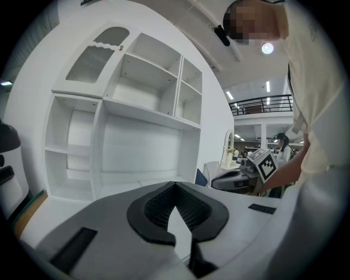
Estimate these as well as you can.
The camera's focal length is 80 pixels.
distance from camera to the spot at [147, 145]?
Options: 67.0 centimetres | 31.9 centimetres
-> 67.0 centimetres
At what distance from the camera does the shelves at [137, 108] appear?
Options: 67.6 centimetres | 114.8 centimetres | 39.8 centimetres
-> 39.8 centimetres
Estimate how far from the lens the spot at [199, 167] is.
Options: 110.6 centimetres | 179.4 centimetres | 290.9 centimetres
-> 110.6 centimetres
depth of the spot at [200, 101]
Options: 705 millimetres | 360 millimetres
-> 705 millimetres
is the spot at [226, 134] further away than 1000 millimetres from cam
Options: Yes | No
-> Yes
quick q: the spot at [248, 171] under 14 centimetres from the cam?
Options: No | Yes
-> No
